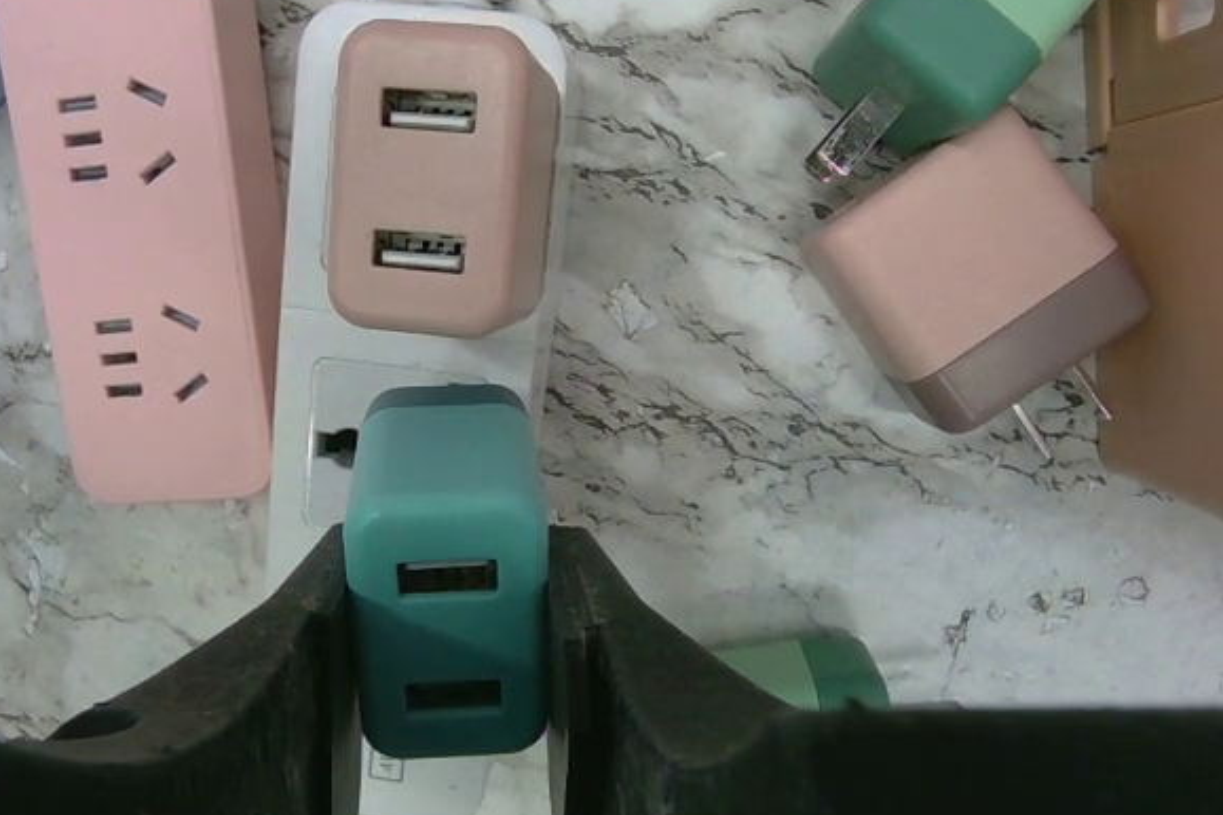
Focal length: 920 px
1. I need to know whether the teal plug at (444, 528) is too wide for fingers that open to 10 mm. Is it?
Yes
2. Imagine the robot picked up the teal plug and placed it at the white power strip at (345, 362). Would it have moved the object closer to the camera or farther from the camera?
Farther
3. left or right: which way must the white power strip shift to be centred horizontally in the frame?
Right
